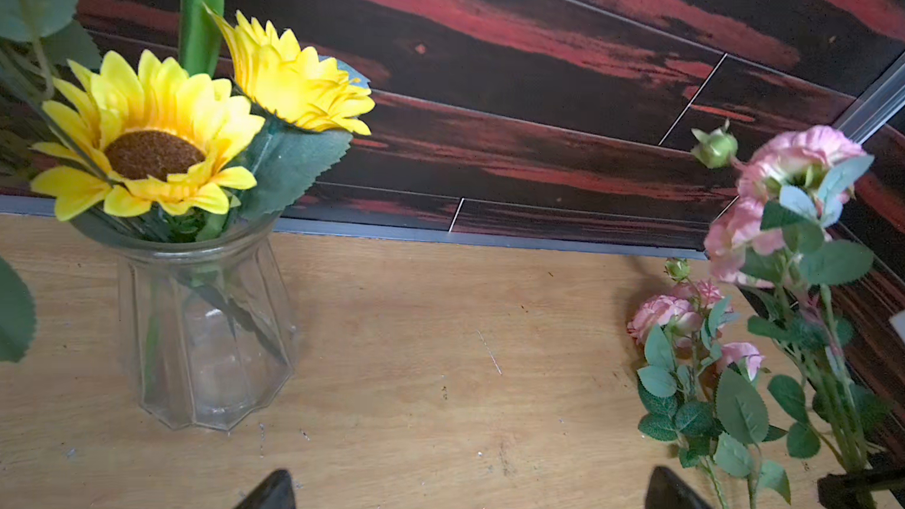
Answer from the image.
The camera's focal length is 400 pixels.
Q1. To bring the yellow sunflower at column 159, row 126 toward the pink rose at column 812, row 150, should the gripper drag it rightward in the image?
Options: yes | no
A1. yes

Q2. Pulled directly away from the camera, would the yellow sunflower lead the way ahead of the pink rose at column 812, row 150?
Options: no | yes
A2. no

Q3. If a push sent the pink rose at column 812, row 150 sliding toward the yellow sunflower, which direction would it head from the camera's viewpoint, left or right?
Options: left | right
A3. left

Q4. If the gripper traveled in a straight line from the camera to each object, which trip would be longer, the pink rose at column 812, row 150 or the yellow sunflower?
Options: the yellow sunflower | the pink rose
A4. the pink rose

